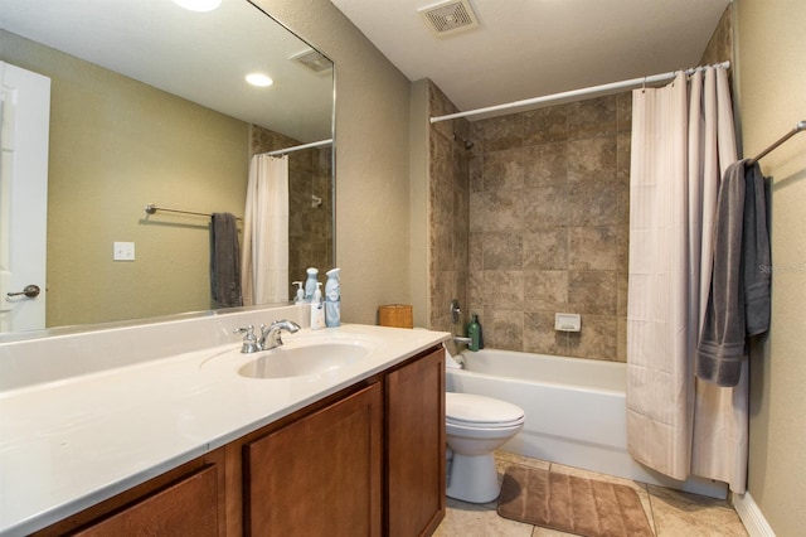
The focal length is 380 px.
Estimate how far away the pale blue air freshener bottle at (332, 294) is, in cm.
168.7
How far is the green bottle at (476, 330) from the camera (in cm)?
303.1
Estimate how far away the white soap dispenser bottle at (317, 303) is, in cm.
165.1
